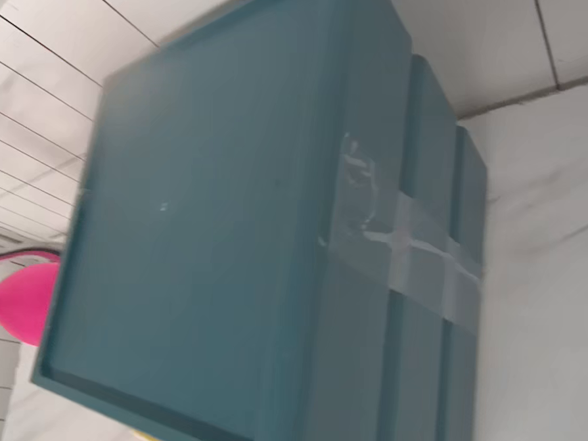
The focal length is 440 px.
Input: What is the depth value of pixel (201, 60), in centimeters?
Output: 26.4cm or so.
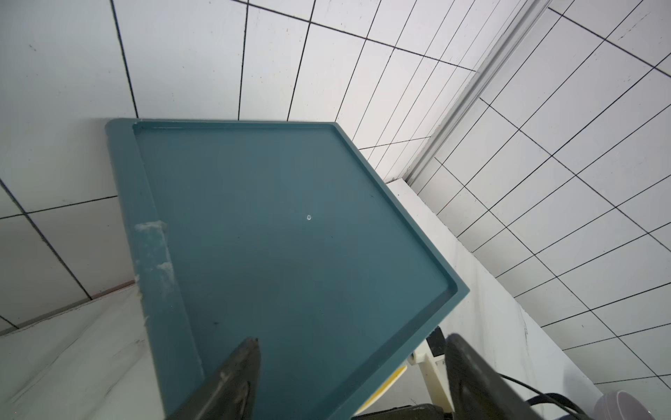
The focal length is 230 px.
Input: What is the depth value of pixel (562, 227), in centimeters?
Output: 48.3cm or so.
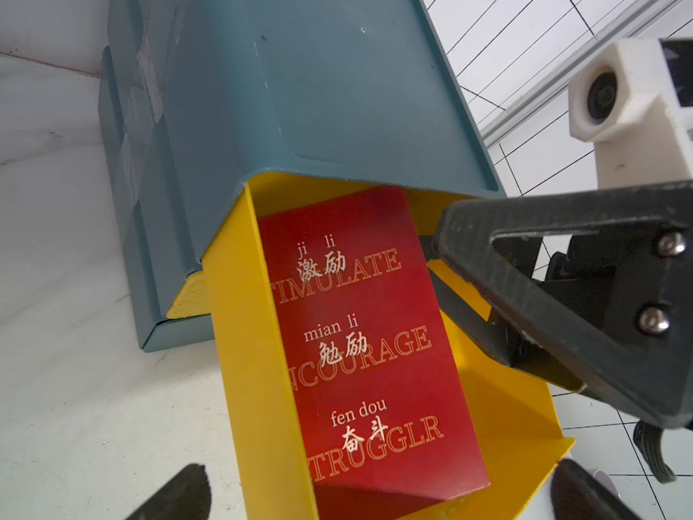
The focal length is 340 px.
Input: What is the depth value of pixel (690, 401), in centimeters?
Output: 8.1cm or so.
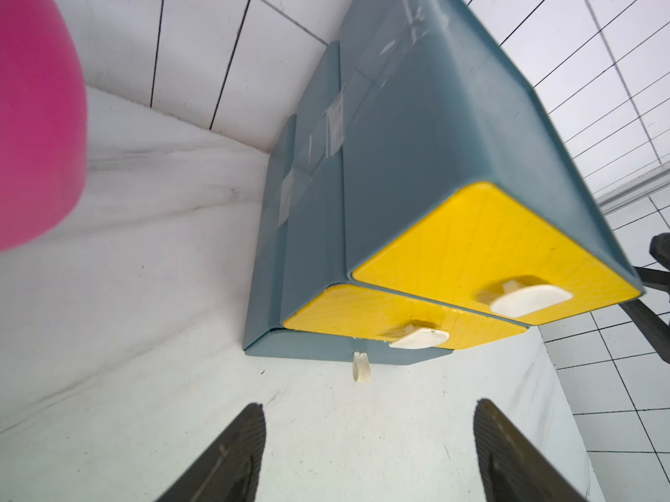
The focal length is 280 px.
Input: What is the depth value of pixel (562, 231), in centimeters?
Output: 10.4cm or so.
